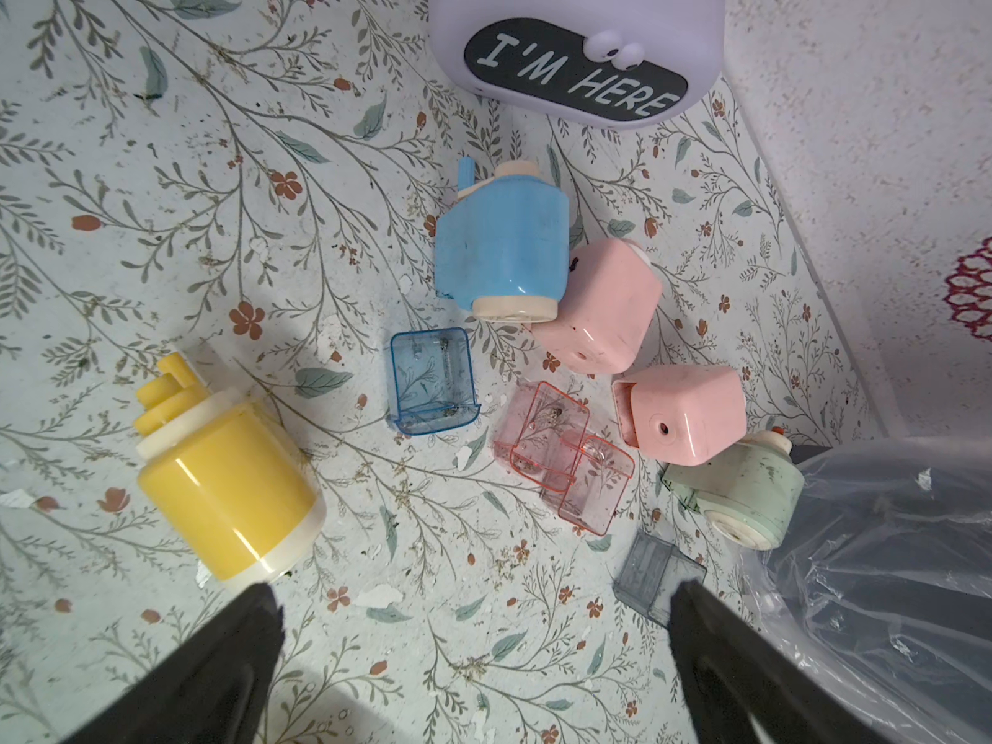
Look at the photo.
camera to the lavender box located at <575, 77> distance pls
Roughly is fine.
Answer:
26 cm
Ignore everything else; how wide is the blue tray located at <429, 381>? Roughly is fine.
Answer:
6 cm
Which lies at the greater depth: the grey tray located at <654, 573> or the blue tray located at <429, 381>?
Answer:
The grey tray
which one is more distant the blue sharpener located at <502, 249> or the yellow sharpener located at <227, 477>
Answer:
The blue sharpener
